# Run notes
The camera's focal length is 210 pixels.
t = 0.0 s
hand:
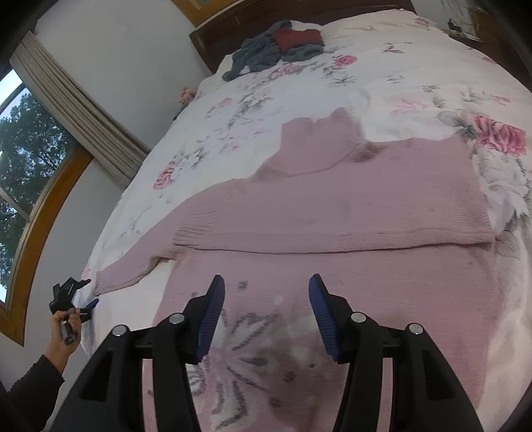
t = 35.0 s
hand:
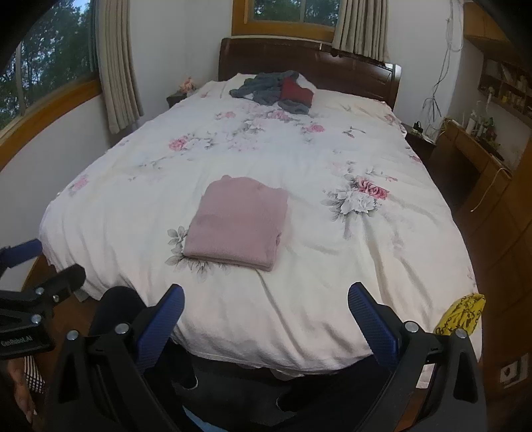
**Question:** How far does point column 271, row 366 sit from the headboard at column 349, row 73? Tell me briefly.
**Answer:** It comes to 86.5 inches.

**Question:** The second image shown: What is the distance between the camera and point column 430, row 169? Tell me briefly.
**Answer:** Roughly 64.5 inches.

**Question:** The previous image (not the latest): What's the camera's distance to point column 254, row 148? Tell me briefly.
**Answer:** Looks like 17.0 inches.

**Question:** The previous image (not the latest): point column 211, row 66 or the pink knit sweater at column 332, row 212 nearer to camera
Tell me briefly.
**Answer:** Should be the pink knit sweater at column 332, row 212.

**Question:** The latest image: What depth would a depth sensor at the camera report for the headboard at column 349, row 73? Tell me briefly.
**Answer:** Depth: 55.8 inches.

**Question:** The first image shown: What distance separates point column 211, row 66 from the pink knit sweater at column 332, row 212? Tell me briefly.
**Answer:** 72.6 inches

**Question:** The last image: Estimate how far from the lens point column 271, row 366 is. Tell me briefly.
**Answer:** Depth: 15.2 inches.

